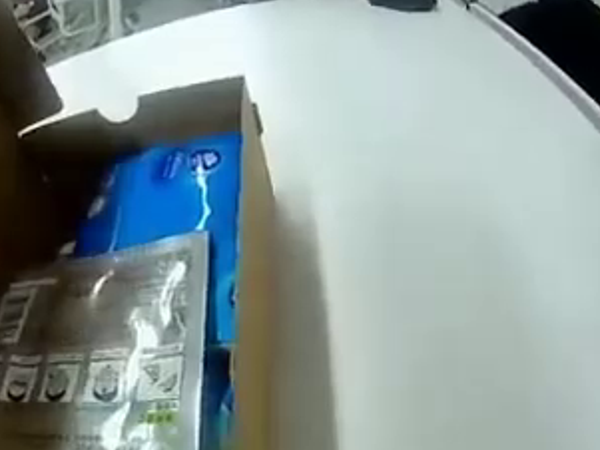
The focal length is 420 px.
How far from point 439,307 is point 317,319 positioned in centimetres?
6.8

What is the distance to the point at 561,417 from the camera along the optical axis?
0.169 m

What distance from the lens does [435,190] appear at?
0.927ft

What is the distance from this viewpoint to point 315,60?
43.5 cm

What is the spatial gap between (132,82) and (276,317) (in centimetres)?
39.6

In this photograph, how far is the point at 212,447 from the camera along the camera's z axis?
0.120m

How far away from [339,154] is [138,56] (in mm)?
388

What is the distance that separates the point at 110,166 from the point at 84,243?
0.063 metres

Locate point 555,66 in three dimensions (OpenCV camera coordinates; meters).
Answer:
(0.337, -0.219, 0.453)

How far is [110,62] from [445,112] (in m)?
0.473

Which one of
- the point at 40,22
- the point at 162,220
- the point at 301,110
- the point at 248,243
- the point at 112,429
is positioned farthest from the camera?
the point at 40,22

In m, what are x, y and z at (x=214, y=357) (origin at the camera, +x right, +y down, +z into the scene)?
(-0.030, 0.047, 0.142)

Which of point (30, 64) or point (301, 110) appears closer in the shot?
point (30, 64)

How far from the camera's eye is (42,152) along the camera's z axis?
23.3cm

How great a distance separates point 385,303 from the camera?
0.744 ft

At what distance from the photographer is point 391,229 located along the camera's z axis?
10.33 inches

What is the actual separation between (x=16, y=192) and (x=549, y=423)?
324 mm

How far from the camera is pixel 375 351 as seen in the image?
0.208m

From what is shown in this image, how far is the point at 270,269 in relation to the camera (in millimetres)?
219

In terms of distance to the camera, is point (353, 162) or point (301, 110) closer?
point (353, 162)

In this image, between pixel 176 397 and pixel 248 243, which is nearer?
pixel 176 397

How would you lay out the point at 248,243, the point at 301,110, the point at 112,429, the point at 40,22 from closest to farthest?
the point at 112,429 → the point at 248,243 → the point at 301,110 → the point at 40,22

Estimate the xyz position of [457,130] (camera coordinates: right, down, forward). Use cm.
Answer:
(13.0, -8.1, 32.8)
